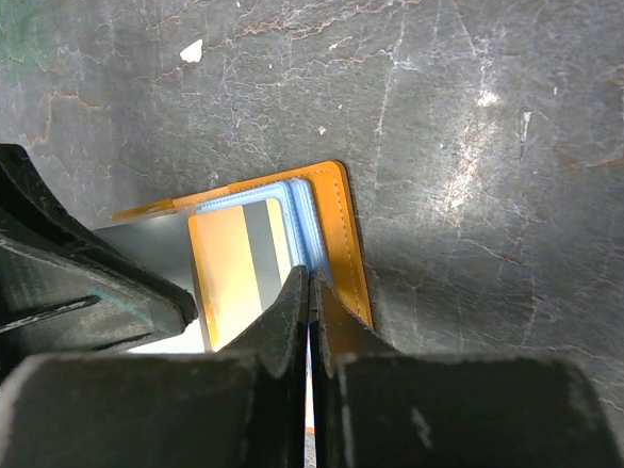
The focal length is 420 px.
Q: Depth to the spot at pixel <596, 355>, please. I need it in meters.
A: 0.104 meters
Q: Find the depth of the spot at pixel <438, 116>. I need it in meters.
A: 0.118 meters
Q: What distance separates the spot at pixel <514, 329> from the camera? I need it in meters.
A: 0.116 meters
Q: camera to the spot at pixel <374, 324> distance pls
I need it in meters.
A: 0.148 meters
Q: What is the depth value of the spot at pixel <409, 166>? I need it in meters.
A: 0.127 meters
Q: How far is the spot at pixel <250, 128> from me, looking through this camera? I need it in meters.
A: 0.168 meters
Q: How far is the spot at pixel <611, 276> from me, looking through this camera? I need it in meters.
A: 0.099 meters
